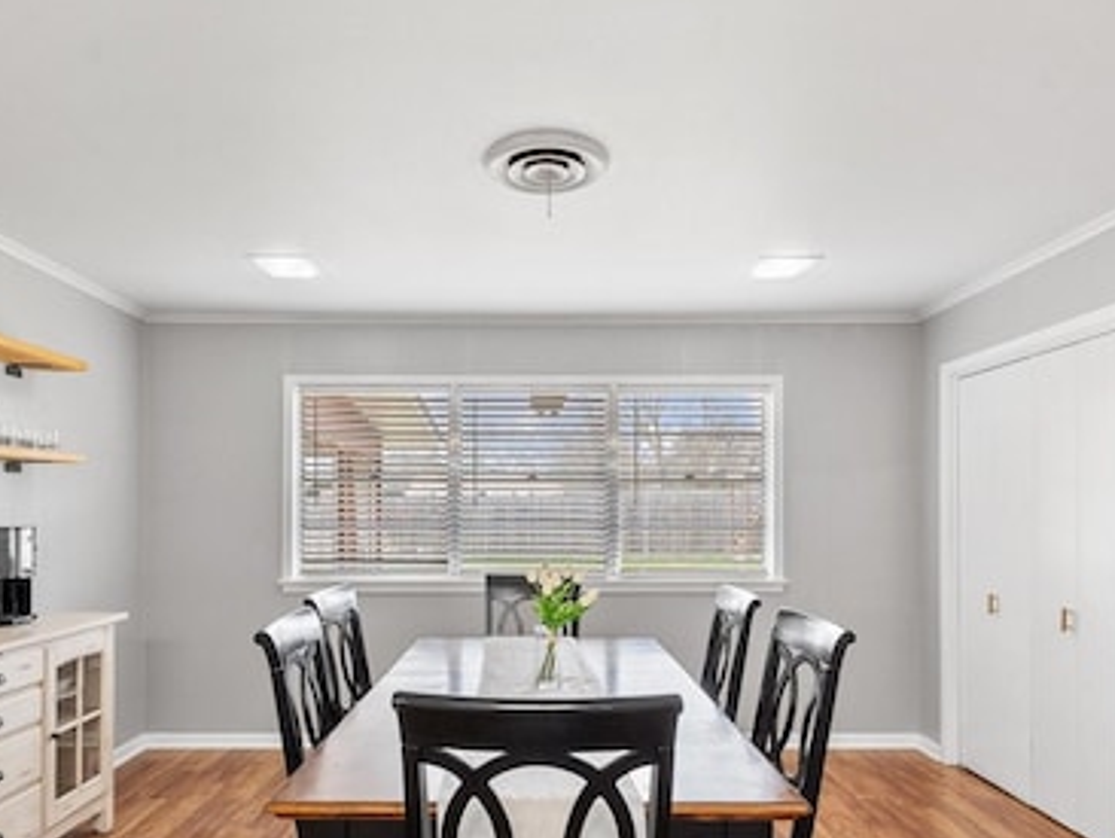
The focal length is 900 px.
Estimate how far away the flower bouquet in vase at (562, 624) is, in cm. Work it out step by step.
Opposite edges: (552, 569), (552, 684)
Real span ≈ 36.6 cm
Span in the image = 684 − 569 = 115 px
Depth = focal length × real span / span in the image = 900 × 36.6 / 115 = 286.4 cm
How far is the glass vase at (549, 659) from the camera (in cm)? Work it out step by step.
Opposite edges: (548, 630), (547, 686)
Real span ≈ 17.5 cm
Span in the image = √((548 − 547)² + (686 − 630)²) = 56 px
Depth = focal length × real span / span in the image = 900 × 17.5 / 56 = 281.2 cm
